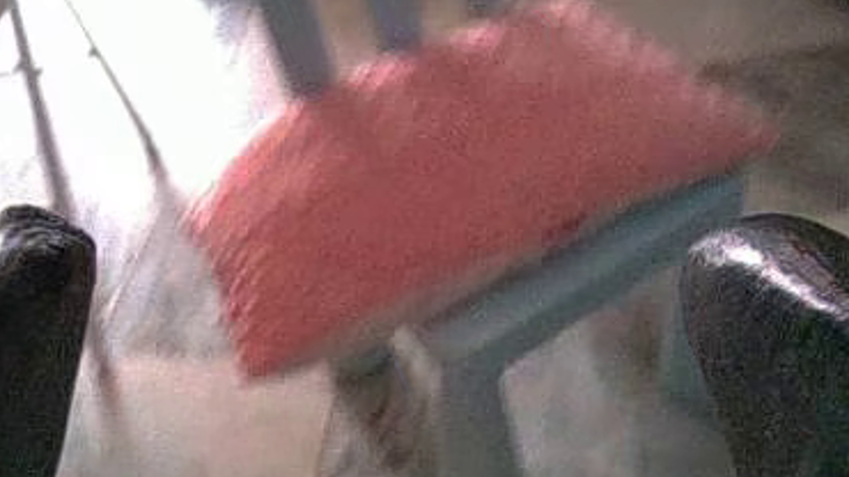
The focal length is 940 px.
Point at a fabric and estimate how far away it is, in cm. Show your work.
Pixel: (462, 154)
Opposite edges: (216, 273), (673, 58)
Size in pixels = sqrt((673 - 216)**2 + (273 - 58)**2) = 505 px
Physical size ~ 40.1 cm
Distance = focal length * physical size / size in pixels = 940 * 40.1 / 505 = 74.6 cm
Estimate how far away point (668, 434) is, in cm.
89.4
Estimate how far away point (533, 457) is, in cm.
90.5
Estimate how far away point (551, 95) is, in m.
0.715
